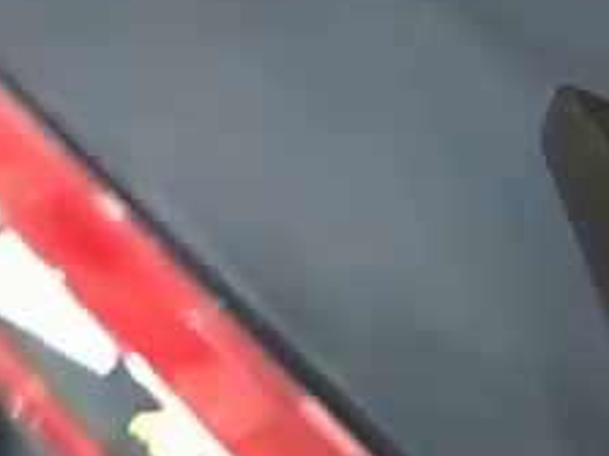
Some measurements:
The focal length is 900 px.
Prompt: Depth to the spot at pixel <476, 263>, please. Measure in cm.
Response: Around 27.9 cm

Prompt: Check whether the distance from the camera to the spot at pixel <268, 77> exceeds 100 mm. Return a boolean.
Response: True

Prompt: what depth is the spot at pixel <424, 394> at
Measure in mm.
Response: Around 257 mm

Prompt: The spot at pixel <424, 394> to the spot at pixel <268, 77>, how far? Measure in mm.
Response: Around 110 mm

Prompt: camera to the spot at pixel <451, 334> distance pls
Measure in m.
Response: Around 0.267 m

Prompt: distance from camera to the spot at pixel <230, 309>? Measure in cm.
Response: Around 25.8 cm

